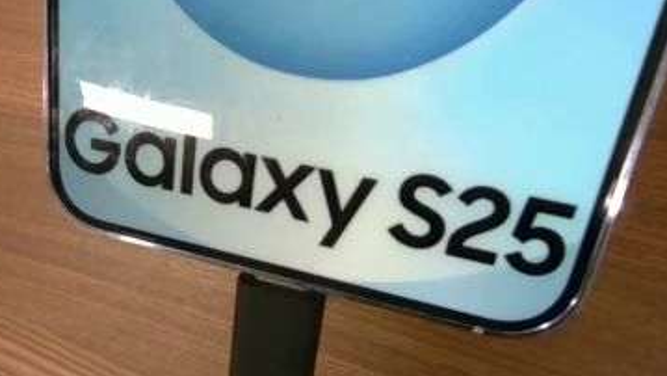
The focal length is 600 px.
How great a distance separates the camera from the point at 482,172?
65mm

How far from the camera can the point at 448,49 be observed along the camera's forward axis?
0.063 m

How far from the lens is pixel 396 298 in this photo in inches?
2.73

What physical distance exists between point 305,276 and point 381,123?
0.77 inches

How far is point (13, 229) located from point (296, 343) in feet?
1.061

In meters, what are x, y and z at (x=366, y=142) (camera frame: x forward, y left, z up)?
(0.066, -0.003, 0.005)

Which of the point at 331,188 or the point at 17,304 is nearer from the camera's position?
the point at 331,188

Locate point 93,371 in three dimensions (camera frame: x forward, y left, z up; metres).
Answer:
(0.311, 0.131, -0.100)

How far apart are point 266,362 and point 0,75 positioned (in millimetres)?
370

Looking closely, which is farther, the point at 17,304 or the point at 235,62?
the point at 17,304

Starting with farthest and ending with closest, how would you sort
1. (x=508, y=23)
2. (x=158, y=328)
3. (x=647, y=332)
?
(x=158, y=328) → (x=647, y=332) → (x=508, y=23)

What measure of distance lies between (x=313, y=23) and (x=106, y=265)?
294mm

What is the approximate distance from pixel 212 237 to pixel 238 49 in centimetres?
2.2

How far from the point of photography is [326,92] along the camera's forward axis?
0.065m

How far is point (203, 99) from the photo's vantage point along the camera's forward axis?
0.068 metres

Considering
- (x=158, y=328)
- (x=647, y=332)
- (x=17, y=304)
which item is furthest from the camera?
(x=17, y=304)

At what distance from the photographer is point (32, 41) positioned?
14.65 inches

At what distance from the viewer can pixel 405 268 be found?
68 mm

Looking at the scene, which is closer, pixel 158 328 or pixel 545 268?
pixel 545 268

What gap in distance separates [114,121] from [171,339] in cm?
25.7

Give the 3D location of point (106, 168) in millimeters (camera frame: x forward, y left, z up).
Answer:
(72, 28, 2)

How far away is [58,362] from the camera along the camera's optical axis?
1.043 feet

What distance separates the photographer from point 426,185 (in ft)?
0.216
